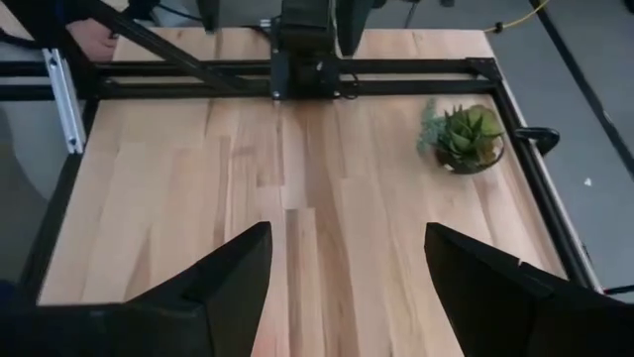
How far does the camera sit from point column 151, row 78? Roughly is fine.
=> It's roughly 23 in from the lens.
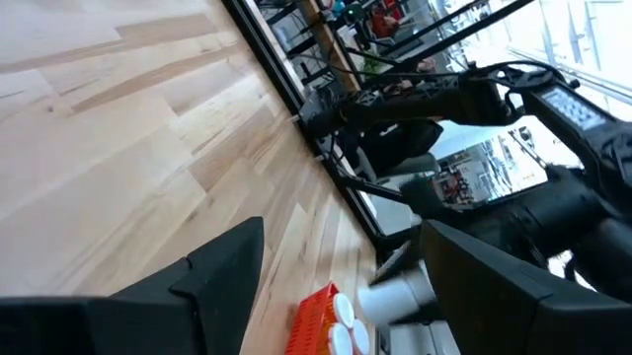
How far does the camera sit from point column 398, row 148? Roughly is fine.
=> It's roughly 87 in from the lens.
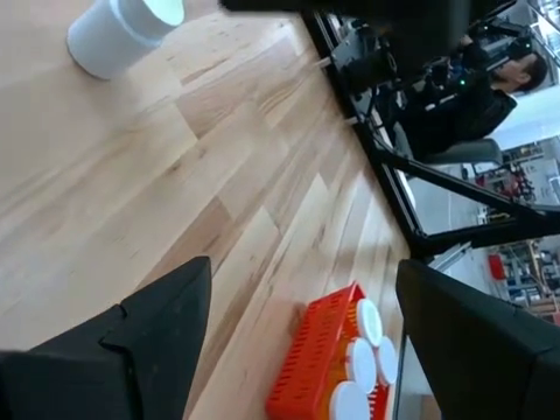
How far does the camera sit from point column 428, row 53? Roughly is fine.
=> It's roughly 6 in from the lens.
